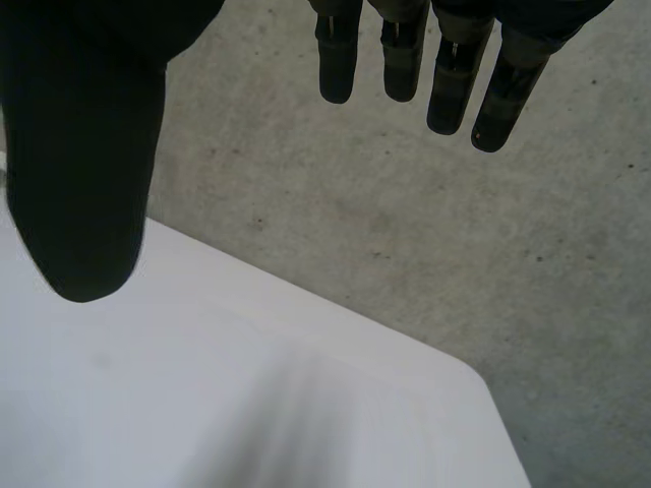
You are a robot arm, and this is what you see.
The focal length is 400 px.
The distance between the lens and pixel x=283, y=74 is 0.613 m.
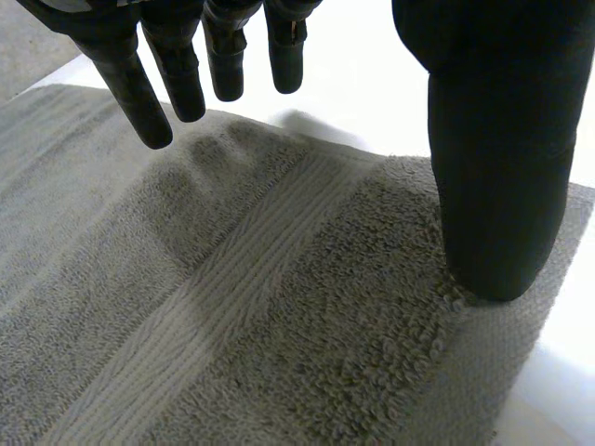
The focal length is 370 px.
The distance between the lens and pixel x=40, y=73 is 0.607 m.
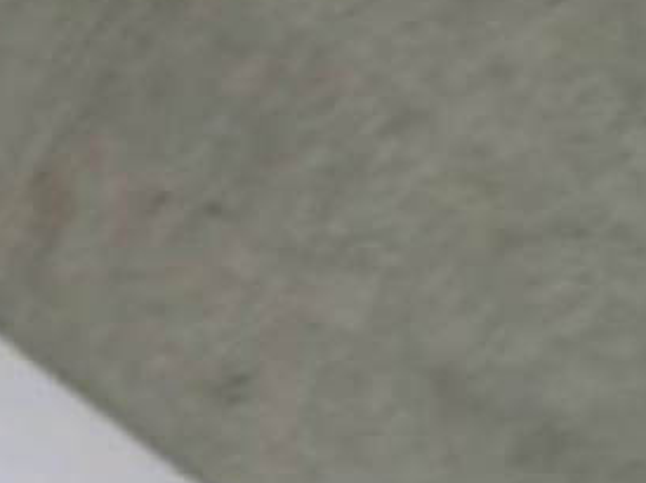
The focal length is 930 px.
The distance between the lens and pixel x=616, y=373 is 0.627 m.
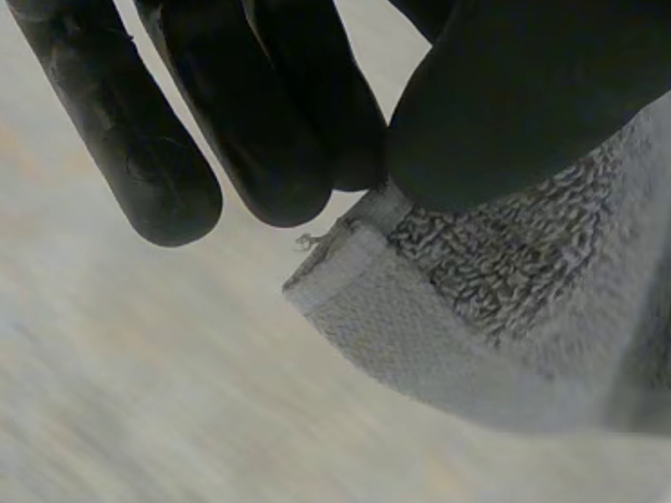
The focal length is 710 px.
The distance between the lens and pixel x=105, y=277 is 0.571 m.
